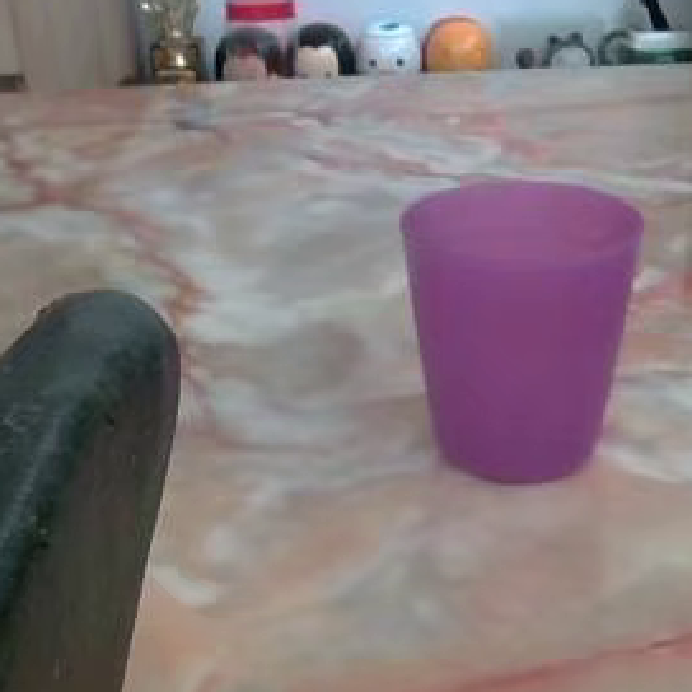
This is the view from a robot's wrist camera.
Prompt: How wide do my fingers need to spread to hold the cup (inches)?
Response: 2.4 in

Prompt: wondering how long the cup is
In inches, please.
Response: 3.9 in

